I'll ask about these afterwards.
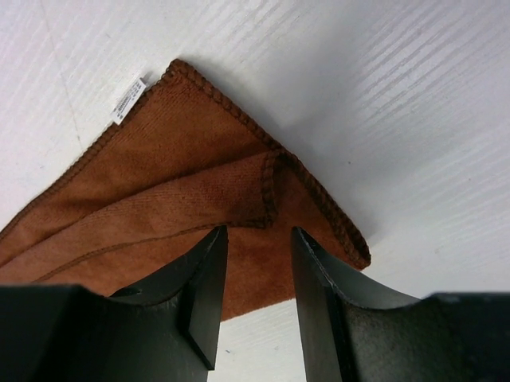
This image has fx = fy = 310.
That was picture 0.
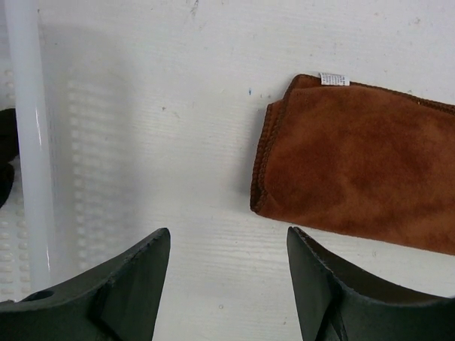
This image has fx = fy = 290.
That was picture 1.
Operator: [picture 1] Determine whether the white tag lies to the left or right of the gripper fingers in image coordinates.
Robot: right
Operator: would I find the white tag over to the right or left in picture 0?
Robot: left
